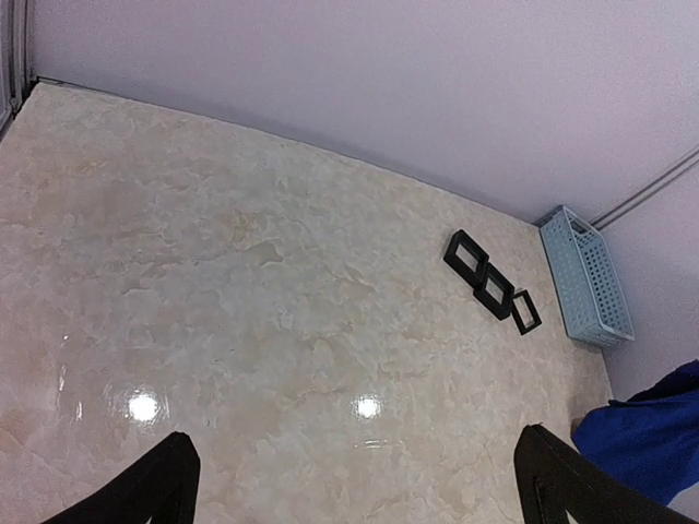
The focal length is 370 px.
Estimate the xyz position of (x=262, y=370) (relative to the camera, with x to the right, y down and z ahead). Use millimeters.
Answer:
(-81, 106, 347)

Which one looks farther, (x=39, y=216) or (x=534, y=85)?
(x=534, y=85)

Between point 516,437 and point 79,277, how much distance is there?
574 mm

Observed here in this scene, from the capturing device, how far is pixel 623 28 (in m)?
0.376

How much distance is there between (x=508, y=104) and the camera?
51.5 centimetres

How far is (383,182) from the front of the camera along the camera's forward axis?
58.2 cm

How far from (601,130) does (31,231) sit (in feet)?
2.770

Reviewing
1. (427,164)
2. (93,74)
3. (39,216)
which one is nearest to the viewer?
(39,216)

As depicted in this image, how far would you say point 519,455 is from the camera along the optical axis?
0.306 ft

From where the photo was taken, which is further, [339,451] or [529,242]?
[529,242]

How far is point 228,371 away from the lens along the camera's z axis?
33.0 centimetres

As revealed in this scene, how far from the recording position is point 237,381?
0.329 m

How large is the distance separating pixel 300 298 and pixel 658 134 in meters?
0.755

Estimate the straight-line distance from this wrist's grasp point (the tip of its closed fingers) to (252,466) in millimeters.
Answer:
257

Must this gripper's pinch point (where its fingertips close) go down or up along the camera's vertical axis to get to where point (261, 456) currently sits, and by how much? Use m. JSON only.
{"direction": "down", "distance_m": 0.125}

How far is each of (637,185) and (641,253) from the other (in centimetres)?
16.7

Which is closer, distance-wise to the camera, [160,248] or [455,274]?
[160,248]

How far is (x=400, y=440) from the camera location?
383mm

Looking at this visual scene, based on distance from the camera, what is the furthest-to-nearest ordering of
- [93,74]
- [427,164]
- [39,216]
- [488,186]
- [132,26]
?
[488,186], [427,164], [93,74], [132,26], [39,216]

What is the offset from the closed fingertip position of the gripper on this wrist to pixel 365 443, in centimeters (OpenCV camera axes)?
(1.7, 13.7, 26.9)

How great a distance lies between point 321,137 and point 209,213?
9.03 inches

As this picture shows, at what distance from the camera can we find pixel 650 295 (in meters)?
0.701

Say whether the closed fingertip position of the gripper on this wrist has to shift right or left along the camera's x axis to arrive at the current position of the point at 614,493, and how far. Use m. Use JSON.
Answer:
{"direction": "right", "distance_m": 0.056}

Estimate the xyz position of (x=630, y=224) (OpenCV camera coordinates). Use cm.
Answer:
(70.6, -8.7, 77.1)

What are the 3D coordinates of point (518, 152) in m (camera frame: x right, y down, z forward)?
(0.300, -0.188, 0.611)

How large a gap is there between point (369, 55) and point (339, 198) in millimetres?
195

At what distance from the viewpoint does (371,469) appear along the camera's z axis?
1.149ft
